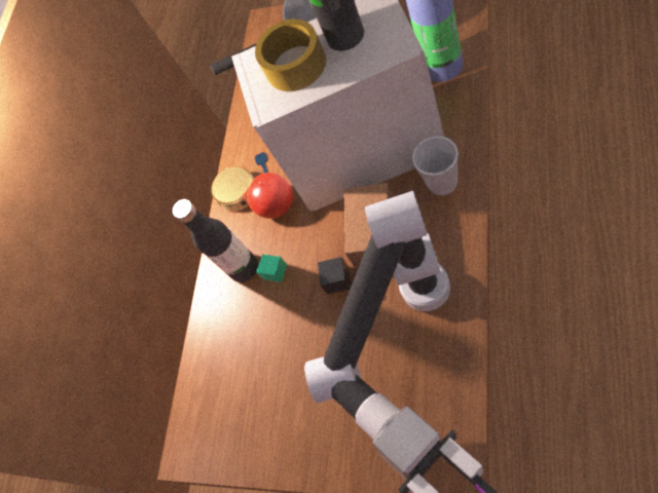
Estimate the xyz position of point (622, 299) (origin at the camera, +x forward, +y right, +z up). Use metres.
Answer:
(1.568, 0.714, -0.129)

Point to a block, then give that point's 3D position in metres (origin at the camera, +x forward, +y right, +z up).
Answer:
(271, 267), at (1.128, -0.099, -0.037)

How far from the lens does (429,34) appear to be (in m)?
1.12

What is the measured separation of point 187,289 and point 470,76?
2.993 ft

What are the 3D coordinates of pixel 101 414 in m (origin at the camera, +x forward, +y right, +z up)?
(1.360, -0.475, -0.351)

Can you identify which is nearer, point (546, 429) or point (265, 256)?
point (265, 256)

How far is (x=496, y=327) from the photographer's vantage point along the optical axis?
1.63 meters

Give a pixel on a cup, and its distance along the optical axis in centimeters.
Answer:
(437,160), 112.8 centimeters

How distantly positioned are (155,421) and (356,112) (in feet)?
3.11

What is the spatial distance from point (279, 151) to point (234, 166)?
24.6 cm

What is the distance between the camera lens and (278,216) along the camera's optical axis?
1182 millimetres

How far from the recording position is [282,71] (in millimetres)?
931

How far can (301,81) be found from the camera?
3.131 feet

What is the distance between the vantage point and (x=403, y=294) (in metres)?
1.04

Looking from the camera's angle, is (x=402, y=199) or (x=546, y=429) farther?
(x=546, y=429)

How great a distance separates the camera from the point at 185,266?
170.1 cm

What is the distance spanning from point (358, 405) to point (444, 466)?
18.3cm

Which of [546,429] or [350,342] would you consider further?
[546,429]

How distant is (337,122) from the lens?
100.5 cm
